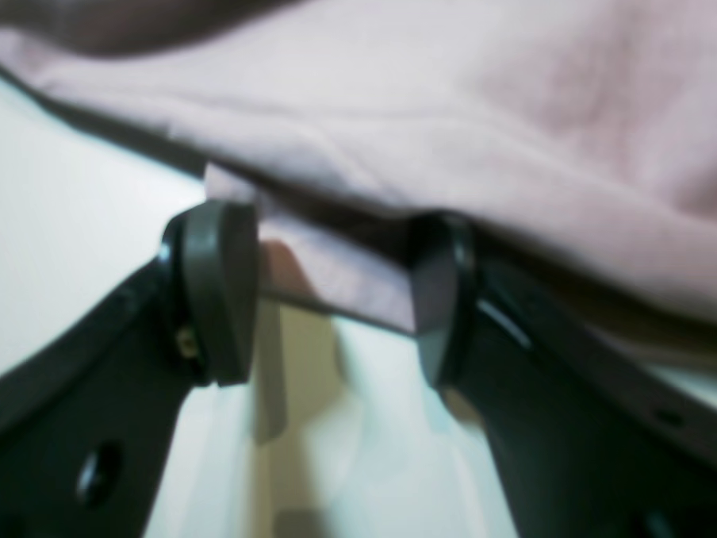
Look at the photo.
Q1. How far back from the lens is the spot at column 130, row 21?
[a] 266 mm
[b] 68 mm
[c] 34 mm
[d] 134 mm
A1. d

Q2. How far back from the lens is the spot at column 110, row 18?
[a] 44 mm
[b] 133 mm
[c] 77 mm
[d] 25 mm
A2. b

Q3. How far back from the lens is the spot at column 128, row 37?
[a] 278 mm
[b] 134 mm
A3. b

